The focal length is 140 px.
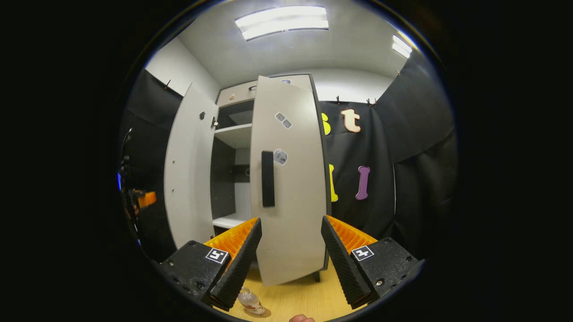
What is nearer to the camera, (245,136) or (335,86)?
(245,136)

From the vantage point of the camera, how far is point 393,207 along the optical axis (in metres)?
0.873

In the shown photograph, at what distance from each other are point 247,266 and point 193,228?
0.446 metres

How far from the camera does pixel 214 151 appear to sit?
1.928 feet

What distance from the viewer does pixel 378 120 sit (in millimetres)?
980

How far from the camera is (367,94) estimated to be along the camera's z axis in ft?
3.432

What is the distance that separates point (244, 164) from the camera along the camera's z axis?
859mm

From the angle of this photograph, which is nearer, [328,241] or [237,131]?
[328,241]

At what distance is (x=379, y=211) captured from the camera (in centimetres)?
91.3

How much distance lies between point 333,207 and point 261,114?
92.4cm

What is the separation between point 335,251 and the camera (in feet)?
0.292

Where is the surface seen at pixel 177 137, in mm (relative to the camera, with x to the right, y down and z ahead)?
(-367, -133, 319)

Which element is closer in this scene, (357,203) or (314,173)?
(314,173)

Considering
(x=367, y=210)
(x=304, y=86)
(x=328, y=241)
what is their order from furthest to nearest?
(x=367, y=210)
(x=304, y=86)
(x=328, y=241)

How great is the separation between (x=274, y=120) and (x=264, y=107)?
60mm

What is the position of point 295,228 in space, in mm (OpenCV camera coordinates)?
(25, 189, 366)

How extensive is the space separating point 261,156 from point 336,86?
1.436m

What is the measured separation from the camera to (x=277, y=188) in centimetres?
36.1

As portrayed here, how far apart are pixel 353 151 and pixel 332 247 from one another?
1.077 m

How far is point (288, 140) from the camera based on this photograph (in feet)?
1.315

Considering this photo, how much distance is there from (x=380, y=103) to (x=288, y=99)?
3.840 ft

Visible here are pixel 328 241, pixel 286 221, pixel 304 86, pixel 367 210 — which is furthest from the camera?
pixel 367 210

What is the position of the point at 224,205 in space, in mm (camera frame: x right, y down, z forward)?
(-337, 203, 651)
